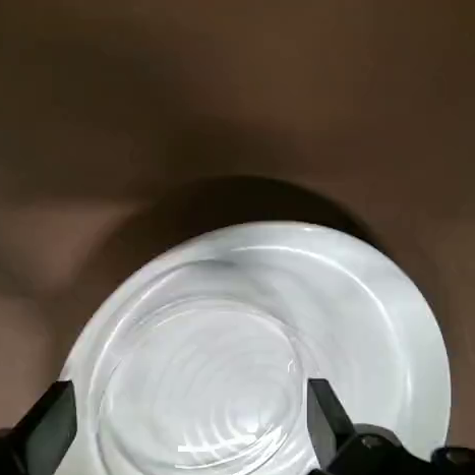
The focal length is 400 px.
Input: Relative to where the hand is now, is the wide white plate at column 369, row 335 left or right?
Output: right
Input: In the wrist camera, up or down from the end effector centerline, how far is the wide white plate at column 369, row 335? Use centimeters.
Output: up: 0.5
